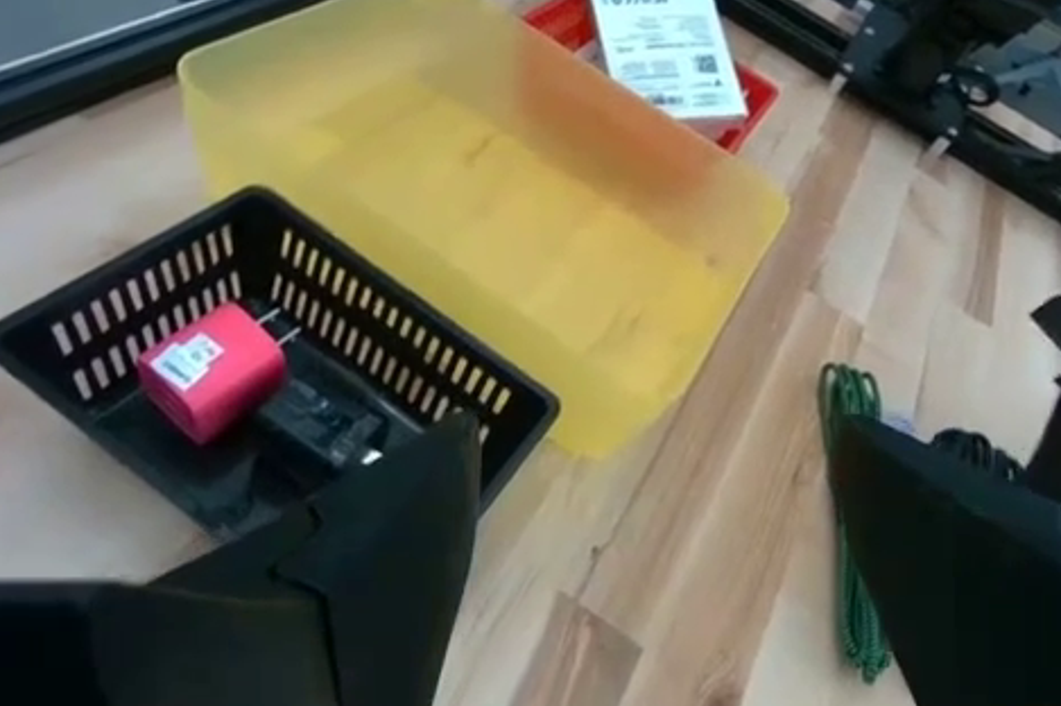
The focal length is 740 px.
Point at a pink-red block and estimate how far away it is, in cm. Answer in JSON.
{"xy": [209, 369], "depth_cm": 26.1}
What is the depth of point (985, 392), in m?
0.468
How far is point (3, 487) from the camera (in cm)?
24.6
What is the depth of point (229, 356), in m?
0.266
